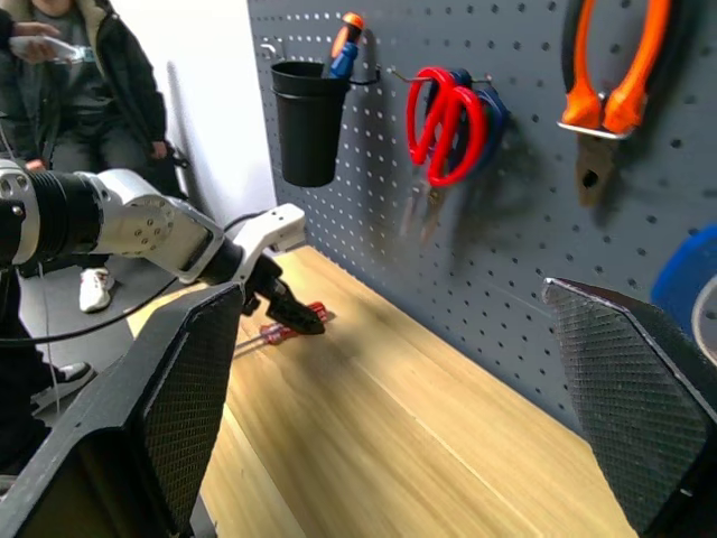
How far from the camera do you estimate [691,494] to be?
0.062m

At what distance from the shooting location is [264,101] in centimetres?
74.4

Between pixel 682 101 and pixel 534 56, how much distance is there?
0.103m

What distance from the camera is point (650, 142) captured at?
272 millimetres

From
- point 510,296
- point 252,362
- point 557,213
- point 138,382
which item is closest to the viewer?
point 138,382

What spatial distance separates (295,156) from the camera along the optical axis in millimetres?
479

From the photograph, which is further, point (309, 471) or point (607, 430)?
point (309, 471)

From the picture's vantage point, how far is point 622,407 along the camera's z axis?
75mm

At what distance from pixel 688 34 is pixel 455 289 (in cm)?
30.0

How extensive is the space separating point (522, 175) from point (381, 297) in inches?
10.95

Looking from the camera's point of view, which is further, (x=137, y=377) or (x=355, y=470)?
(x=355, y=470)

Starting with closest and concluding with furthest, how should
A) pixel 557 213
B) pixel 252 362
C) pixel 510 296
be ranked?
1. pixel 557 213
2. pixel 510 296
3. pixel 252 362

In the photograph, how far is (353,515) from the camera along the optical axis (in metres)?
0.336

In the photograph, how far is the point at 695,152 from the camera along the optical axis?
0.838ft

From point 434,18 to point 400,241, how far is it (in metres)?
0.248

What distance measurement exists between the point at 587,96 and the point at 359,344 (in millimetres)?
338

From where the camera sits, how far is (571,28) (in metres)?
0.245

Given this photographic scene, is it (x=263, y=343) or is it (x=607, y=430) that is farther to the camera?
(x=263, y=343)

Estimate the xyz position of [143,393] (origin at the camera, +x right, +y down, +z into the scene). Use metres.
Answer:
(-0.030, 0.018, 0.061)

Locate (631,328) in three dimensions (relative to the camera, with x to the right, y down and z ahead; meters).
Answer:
(0.045, 0.010, 0.072)

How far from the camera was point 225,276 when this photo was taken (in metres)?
0.433

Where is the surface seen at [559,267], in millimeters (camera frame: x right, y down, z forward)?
(168, 0, 361)

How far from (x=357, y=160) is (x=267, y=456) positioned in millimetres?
353
